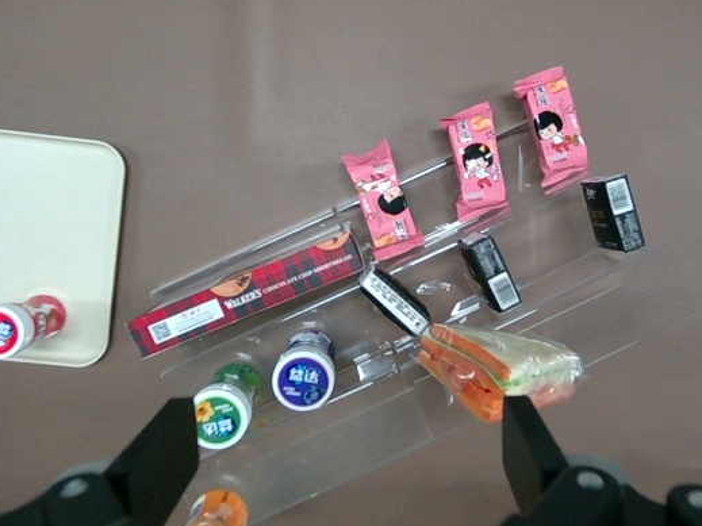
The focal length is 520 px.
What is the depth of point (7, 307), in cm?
53.3
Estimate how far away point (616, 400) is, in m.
0.65
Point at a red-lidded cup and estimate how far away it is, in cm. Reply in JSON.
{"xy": [7, 329], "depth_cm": 53.0}
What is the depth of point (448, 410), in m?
0.64
